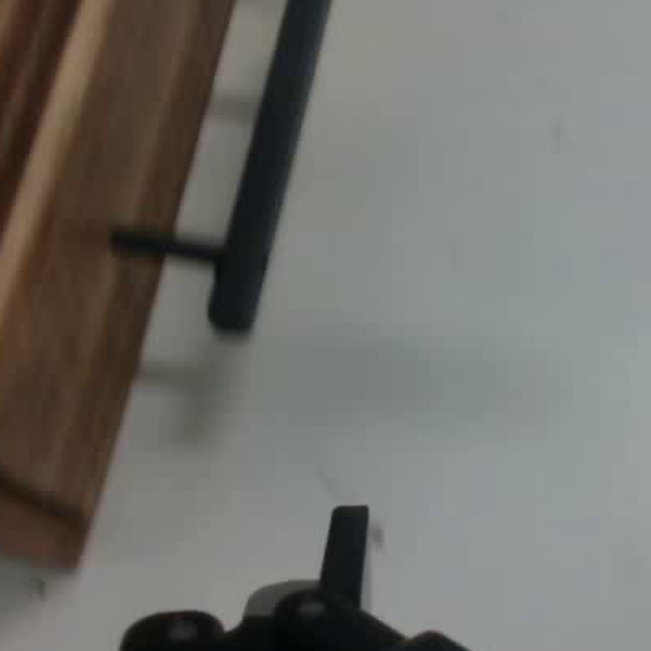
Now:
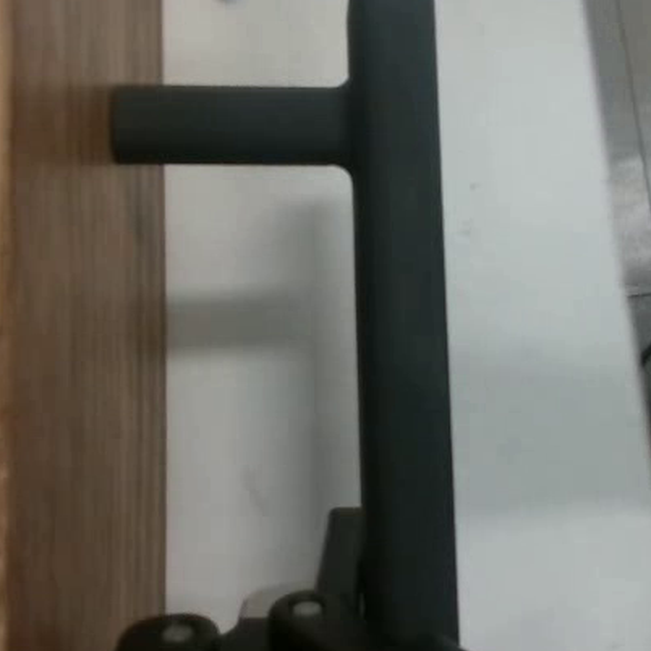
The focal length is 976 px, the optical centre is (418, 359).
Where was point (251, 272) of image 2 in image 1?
out of view
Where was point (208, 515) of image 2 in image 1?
out of view
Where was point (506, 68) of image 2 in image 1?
out of view
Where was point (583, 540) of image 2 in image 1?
out of view
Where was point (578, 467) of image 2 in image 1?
out of view
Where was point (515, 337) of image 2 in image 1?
out of view
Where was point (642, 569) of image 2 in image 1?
out of view
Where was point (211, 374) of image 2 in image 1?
out of view
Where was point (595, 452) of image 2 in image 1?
out of view
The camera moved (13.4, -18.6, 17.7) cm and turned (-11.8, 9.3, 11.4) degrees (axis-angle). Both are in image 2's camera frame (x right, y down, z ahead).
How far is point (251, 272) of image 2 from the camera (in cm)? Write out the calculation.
Same point in image 1: out of view, so can't triangulate
Estimated depth ≈ 24.4 cm
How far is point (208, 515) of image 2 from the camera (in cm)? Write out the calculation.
Same point in image 1: out of view, so can't triangulate
Estimated depth ≈ 23.5 cm
